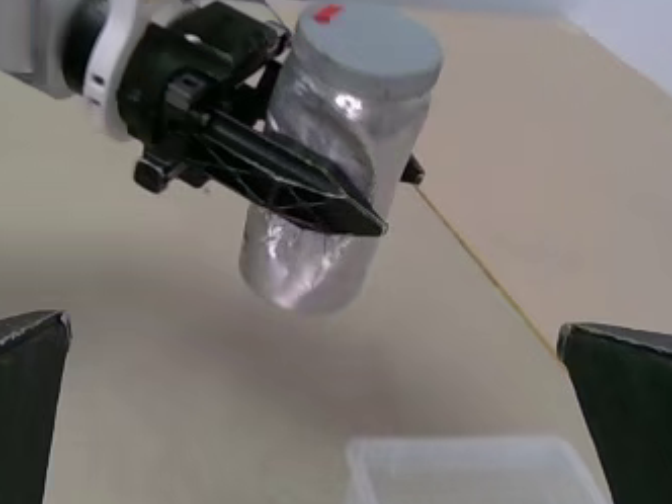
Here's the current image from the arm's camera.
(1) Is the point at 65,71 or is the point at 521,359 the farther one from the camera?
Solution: point at 521,359
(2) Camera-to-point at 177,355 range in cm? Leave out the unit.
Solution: 37
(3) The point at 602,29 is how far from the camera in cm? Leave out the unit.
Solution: 89
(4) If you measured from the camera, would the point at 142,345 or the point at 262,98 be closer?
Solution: point at 262,98
